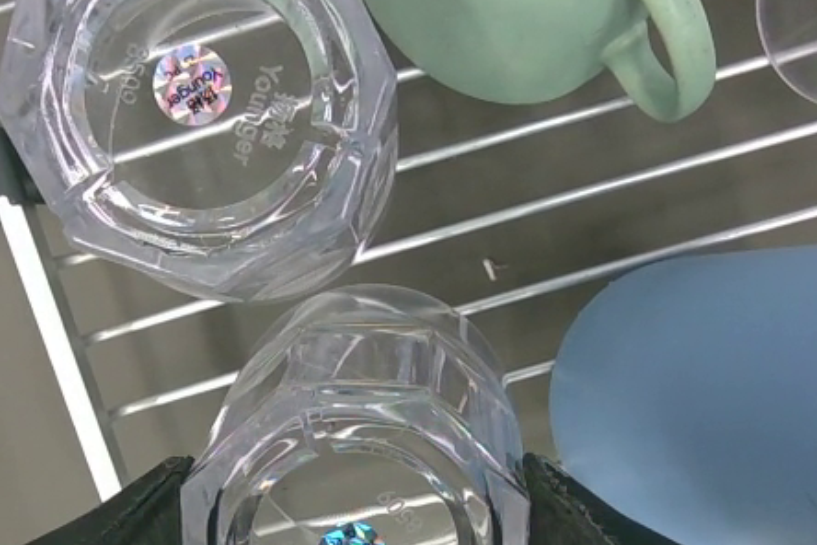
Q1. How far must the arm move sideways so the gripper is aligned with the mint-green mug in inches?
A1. For the fingers to line up with the mint-green mug, the hand should shift 1.4 in right.

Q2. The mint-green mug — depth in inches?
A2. The estimated depth of the mint-green mug from the camera is 6.5 in.

